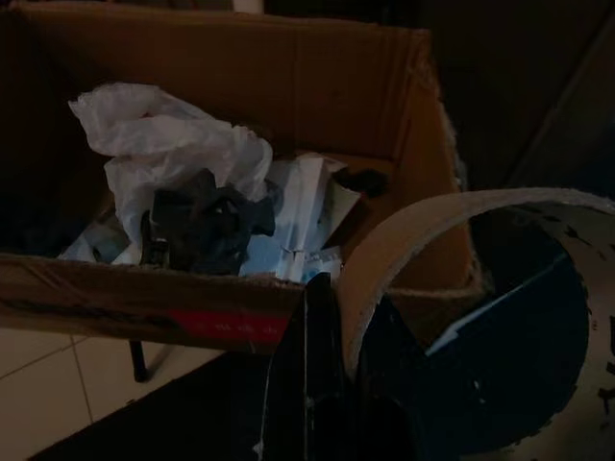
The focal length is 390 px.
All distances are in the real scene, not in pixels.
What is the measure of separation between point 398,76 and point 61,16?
0.382 metres

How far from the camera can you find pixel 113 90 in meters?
0.413

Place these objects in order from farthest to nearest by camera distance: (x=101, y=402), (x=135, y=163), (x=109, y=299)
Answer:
(x=101, y=402) > (x=135, y=163) > (x=109, y=299)

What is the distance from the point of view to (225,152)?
1.267 ft

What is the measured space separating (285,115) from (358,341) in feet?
1.509

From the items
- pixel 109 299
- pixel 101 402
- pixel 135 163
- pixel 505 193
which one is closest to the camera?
pixel 505 193

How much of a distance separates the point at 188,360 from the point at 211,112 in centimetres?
55.9

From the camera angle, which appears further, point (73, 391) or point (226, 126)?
point (73, 391)

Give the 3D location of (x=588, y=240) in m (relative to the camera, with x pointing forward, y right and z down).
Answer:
(0.089, 0.064, 0.004)

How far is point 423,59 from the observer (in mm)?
403

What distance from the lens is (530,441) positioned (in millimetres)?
112

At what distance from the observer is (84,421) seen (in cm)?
78.3

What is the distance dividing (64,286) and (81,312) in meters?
0.062

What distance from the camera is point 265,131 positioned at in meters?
0.515

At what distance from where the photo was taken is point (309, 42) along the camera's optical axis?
43.0 cm

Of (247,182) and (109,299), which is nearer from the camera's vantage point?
(109,299)

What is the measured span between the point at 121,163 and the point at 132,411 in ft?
1.988

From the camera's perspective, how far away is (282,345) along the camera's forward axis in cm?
7.8

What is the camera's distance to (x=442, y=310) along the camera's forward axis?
0.222m

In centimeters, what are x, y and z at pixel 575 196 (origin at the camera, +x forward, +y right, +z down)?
(7.2, 4.9, -0.5)

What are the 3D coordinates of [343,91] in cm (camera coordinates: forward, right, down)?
(46.6, 4.2, -15.8)

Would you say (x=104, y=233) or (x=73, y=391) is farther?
(x=73, y=391)

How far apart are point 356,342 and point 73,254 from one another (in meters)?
0.429
